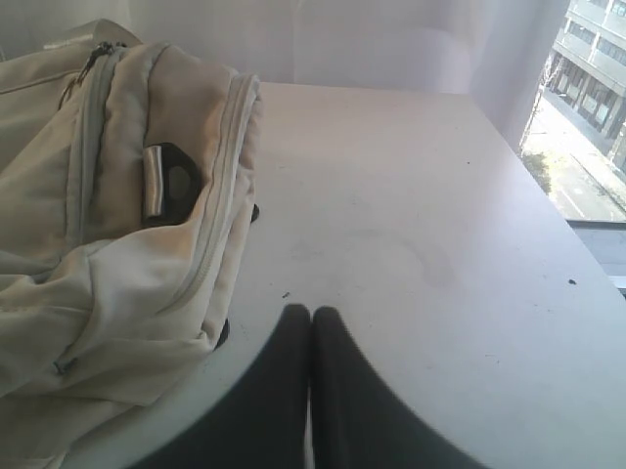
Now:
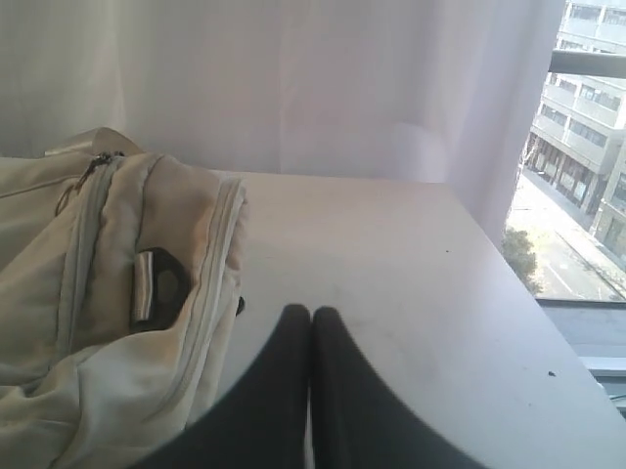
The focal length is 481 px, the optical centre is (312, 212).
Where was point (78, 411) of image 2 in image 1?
[91, 299]
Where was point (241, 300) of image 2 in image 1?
[255, 208]
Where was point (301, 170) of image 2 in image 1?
[316, 81]
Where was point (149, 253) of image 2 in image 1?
[157, 147]
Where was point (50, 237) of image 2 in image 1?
[53, 131]
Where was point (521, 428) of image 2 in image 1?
[539, 333]
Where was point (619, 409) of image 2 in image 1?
out of view
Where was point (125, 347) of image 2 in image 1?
[137, 240]
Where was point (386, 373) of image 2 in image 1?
[403, 280]
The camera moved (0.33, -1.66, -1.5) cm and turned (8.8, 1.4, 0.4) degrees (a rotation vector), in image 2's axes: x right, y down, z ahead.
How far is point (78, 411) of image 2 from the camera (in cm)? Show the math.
In image 1: (91, 299)
Lens distortion: small
Without the rotation = (91, 299) rotated by (-8.8, -1.4, -0.4) degrees = (68, 381)
Disparity in y = 381 - 411 = -30 px
Pixels from centre = 381 - 212 = 169 px
Depth = (focal length * move down - pixels from centre * move ahead) / disparity = (481 * (-1.66) - 169 * (-1.5)) / (-30) = (-798.46 - (-253.5)) / (-30) = -544.96 / (-30) = 18.2 cm
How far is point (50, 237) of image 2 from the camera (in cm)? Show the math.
In image 1: (53, 131)
Lens distortion: small
Without the rotation = (53, 131) rotated by (-8.8, -1.4, -0.4) degrees = (41, 207)
Disparity in y = 207 - 237 = -30 px
Pixels from centre = 207 - 212 = -5 px
Depth = (focal length * move down - pixels from centre * move ahead) / disparity = (481 * (-1.66) - (-5) * (-1.5)) / (-30) = (-798.46 - 7.5) / (-30) = -805.96 / (-30) = 26.9 cm
